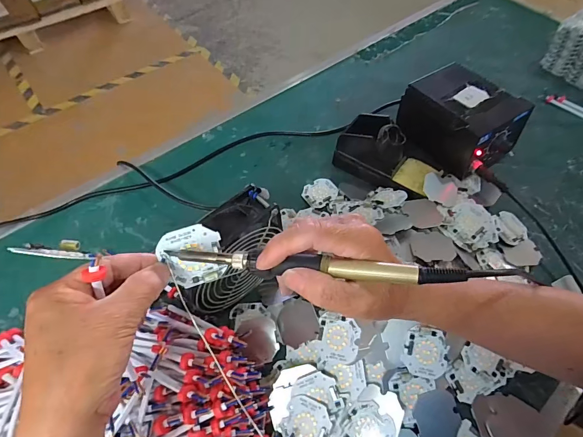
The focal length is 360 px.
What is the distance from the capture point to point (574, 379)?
27.8 centimetres

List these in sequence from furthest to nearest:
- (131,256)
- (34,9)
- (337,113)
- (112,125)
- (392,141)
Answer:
(34,9)
(112,125)
(337,113)
(392,141)
(131,256)

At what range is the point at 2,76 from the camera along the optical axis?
188.6cm

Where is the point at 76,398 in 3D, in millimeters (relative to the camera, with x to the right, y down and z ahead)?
(-113, 96, 203)

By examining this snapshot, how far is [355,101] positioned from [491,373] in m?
0.453

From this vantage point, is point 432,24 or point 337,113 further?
point 432,24

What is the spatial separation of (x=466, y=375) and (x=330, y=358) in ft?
0.465

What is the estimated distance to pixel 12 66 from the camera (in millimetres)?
1931

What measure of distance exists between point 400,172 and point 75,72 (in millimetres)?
2256

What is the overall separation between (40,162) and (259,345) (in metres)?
1.536

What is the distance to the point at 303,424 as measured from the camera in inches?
13.56

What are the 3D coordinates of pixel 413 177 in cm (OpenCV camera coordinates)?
(17.1, -5.7, 48.5)

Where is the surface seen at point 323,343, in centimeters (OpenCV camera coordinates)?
(3.4, 12.8, 36.5)

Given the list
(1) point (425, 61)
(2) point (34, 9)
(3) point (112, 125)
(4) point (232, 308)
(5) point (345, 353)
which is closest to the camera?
(5) point (345, 353)

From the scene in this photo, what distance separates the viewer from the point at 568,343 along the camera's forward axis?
0.263m

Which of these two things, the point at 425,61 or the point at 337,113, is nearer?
the point at 337,113

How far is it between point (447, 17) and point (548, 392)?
71.4 cm

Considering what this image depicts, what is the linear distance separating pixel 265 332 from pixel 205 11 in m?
2.231

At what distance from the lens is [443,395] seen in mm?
347

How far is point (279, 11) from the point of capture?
7.020ft

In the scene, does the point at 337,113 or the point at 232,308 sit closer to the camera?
the point at 232,308

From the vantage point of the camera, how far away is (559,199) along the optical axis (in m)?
0.470

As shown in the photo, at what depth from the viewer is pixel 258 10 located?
2150 mm
